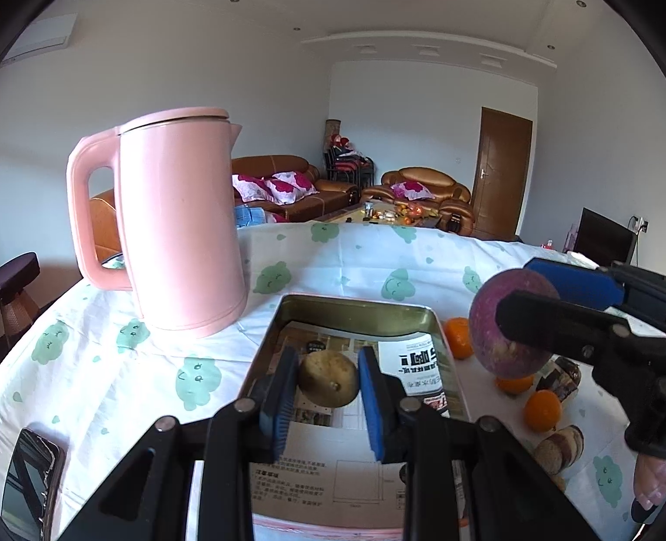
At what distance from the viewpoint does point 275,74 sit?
9.213 feet

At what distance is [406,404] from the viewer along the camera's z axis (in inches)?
2.96

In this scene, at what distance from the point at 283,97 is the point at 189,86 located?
1565 mm

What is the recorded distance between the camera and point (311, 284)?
363mm

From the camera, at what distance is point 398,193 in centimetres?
336.5

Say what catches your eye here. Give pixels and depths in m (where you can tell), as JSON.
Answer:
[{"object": "tall pink kettle", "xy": [179, 221], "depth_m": 0.207}, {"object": "paper-lined metal tin", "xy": [357, 304], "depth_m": 0.255}, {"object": "small brown-green round fruit", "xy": [329, 380], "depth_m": 0.102}, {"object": "phone", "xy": [27, 477]}]

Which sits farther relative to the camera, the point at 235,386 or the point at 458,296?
the point at 458,296

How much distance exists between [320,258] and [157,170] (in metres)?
0.25

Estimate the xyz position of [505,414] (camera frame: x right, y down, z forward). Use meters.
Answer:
(0.158, 0.126, 0.176)

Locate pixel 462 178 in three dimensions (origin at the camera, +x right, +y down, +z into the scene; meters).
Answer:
(2.049, -1.488, 3.703)

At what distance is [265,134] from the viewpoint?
10.006 feet

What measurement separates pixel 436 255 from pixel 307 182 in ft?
9.65

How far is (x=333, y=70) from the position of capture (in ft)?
12.60

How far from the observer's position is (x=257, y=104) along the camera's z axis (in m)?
2.77

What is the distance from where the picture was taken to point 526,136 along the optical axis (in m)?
2.97

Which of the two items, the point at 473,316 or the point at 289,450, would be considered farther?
the point at 289,450

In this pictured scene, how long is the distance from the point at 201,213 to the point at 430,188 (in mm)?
3772

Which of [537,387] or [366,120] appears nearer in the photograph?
[537,387]
